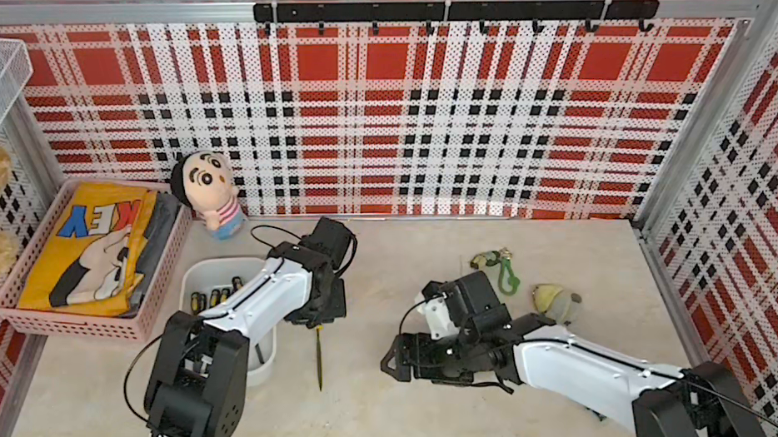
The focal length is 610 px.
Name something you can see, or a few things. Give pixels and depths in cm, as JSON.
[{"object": "black yellow file tool", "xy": [317, 343], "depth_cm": 104.7}, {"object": "white plastic storage box", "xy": [201, 274], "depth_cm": 107.9}, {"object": "green camouflage keychain toy", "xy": [479, 260], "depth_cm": 115.5}, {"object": "pink perforated basket", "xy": [85, 257], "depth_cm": 108.6}, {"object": "cartoon boy doll", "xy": [201, 180], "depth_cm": 110.3}, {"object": "yellow printed cloth bag", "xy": [94, 251], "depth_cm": 109.1}]
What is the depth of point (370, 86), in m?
1.059
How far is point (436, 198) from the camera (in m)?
1.275
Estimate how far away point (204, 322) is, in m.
0.660
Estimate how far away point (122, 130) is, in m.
1.127
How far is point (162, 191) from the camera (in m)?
1.193
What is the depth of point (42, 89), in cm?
104.6
